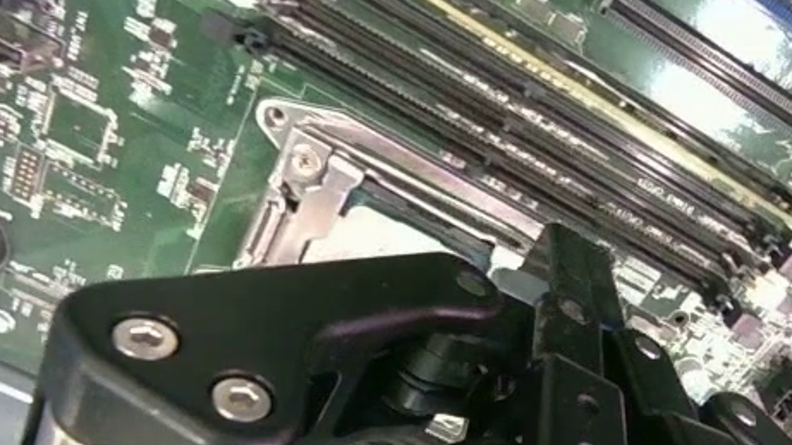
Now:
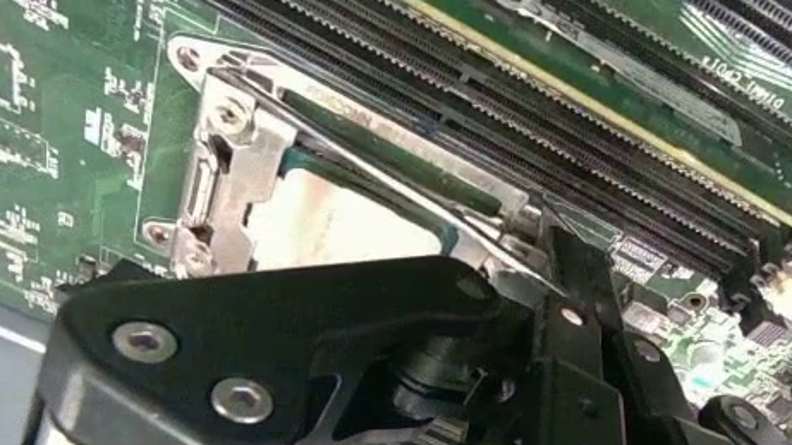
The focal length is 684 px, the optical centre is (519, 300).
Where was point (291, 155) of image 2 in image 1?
[354, 196]
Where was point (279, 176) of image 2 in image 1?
[340, 214]
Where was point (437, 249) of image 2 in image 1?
hidden
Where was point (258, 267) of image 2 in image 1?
hidden
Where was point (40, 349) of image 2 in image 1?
hidden
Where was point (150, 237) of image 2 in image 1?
hidden
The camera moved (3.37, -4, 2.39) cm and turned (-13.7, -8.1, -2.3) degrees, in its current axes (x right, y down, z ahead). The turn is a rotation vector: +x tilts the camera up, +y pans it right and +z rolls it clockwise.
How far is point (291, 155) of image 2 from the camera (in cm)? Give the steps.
In image 1: (354, 196)
Lens distortion: small
Corrected for the turn = (354, 196) rotated by (13.7, 8.1, 2.3) degrees = (454, 18)
Parallax in x = 454 - 291 = 163 px
Pixels from centre = 454 - 519 = -65 px
Depth = (focal length * move right - pixels from centre * move ahead) / parallax = (684 * 3.37 - (-65) * 2.39) / 163 = (2305.08 - (-155.35)) / 163 = 2460.43 / 163 = 15.1 cm
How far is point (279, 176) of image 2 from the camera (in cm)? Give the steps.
In image 1: (340, 214)
Lens distortion: small
Corrected for the turn = (340, 214) rotated by (13.7, 8.1, 2.3) degrees = (440, 38)
Parallax in x = 440 - 279 = 161 px
Pixels from centre = 440 - 519 = -79 px
Depth = (focal length * move right - pixels from centre * move ahead) / parallax = (684 * 3.37 - (-79) * 2.39) / 161 = (2305.08 - (-188.81)) / 161 = 2493.89 / 161 = 15.5 cm
